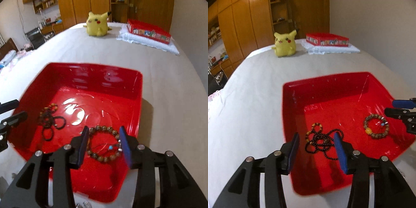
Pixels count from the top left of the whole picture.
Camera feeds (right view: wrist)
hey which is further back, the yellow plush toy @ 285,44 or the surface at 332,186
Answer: yellow plush toy @ 285,44
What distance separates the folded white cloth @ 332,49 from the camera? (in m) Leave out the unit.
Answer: 0.514
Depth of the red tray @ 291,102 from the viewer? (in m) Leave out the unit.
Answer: 0.246
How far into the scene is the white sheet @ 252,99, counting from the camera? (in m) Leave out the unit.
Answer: 0.297
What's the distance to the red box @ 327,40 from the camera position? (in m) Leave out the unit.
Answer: 0.514
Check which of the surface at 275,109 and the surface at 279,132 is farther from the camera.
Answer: surface at 275,109
